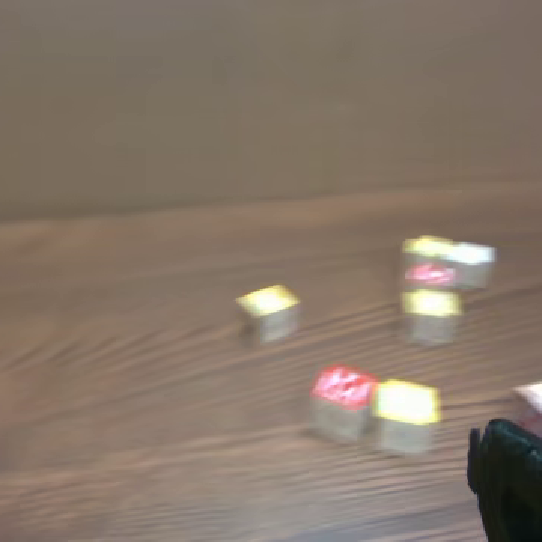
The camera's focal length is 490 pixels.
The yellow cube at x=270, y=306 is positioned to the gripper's right.
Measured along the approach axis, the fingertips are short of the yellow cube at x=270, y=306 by 10 in.
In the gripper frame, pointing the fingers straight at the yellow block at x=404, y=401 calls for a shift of 5 in to the right and 5 in down.
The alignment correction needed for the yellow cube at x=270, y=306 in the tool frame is 2 in to the right and 5 in down.
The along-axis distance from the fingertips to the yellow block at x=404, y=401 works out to 6 in.
